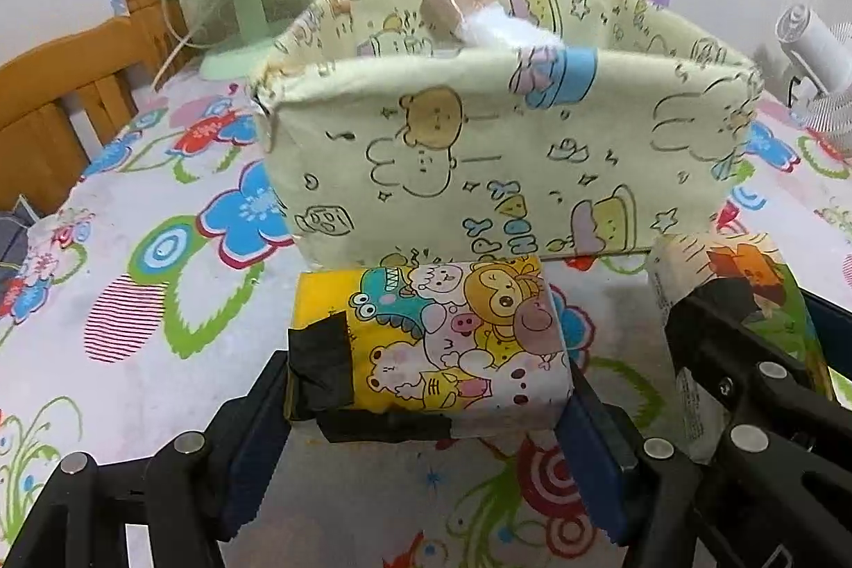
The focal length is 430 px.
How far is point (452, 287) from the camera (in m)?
0.118
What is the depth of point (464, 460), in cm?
13.0
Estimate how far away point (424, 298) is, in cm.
11.6
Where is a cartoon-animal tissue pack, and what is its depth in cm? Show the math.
Pixel: (430, 342)
Edges: (287, 362), (564, 343)
Size in the image = sqrt((564 - 287)^2 + (362 - 343)^2) = 278 px
True size ≈ 7.2 cm
Depth = focal length * true size / size in the image = 430 * 7.2 / 278 = 11.1 cm
